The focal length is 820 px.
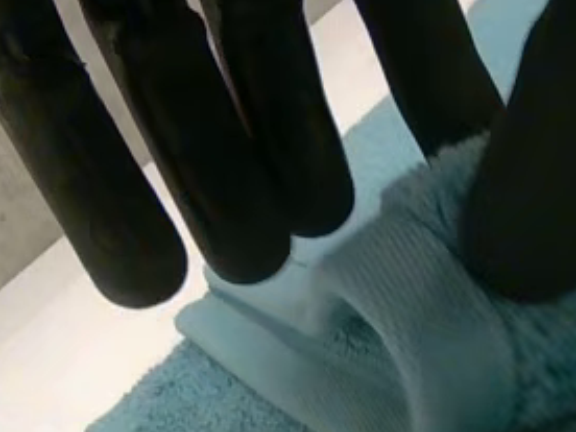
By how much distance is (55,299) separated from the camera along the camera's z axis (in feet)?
1.758

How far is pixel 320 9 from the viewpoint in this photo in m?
0.743

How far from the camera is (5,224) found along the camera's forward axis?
61.7 centimetres

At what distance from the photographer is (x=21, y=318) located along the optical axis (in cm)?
54.0
